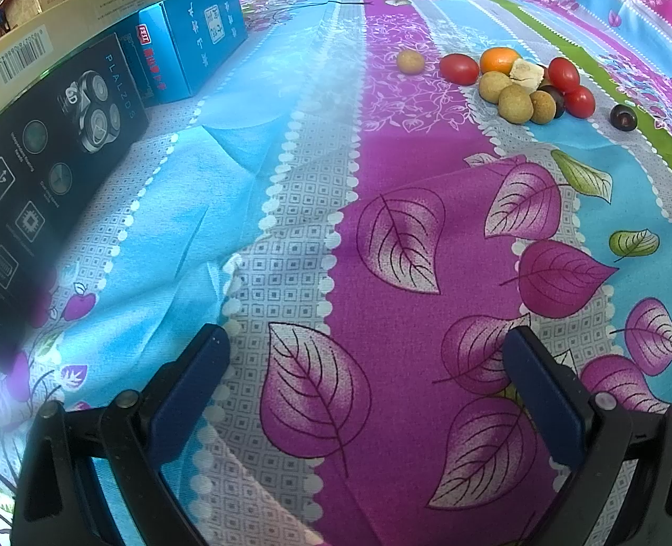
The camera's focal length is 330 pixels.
Query: The surface at x=258, y=309 and the surface at x=448, y=485: which is further from the camera?
Result: The surface at x=258, y=309
Query: Is the surface at x=274, y=510 farther from the camera than the surface at x=570, y=70, or is it the other way around?
Result: The surface at x=570, y=70
Query: what depth is the surface at x=635, y=226 at
No need to be exact.
Result: 4in
Query: How far do you reckon the surface at x=274, y=510 is from the surface at x=570, y=70? No need to be exact.
Result: 12in
Query: How far does the camera sit from the surface at x=560, y=479? No need to be exact.
Result: 3in
Query: From the camera, how far is the surface at x=398, y=451? No need to be exact.
Result: 3in
Query: Can you measure the surface at x=448, y=485 to the surface at x=635, y=226? No need to be exact.
Result: 6in
